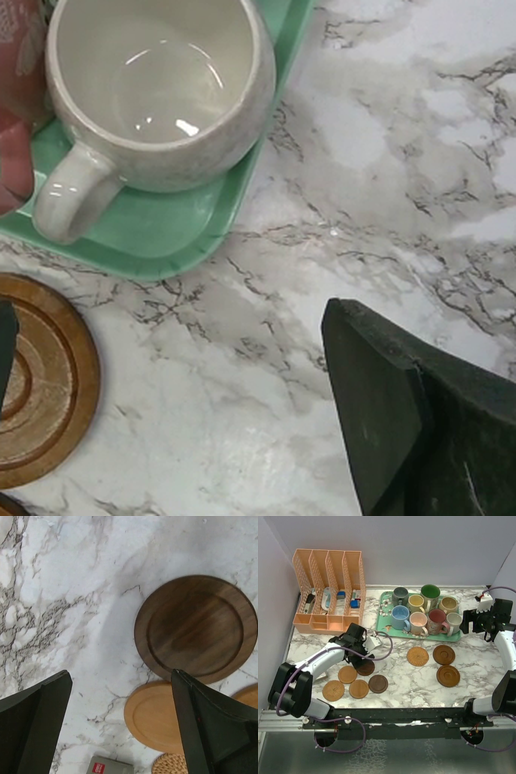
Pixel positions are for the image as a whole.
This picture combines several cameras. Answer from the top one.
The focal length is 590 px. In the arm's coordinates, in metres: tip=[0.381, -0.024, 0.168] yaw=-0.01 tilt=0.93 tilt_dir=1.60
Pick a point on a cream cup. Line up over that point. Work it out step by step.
Cream cup: at (156, 78)
Where the gripper would land: (191, 288)
Gap right in the picture: about -0.016 m
Gap up in the picture: about 0.105 m
Picture right, in the arm's axes = (cos(yaw), sin(yaw)) = (cos(-0.01), sin(-0.01)) = (1.000, -0.010)
Picture up, in the arm's axes = (-sin(yaw), cos(yaw)) = (0.010, 1.000)
Move = gap right * picture right + gap up * picture up = -0.016 * (1.000, -0.010) + 0.105 * (0.010, 1.000) = (-0.015, 0.105) m
Target = tip + move = (0.381, -0.024) + (-0.015, 0.105) = (0.366, 0.081) m
Distance to move = sqrt((-0.015)^2 + 0.105^2) = 0.106 m
Lined up to begin with (within 0.02 m)? 0.106 >= 0.02, so no
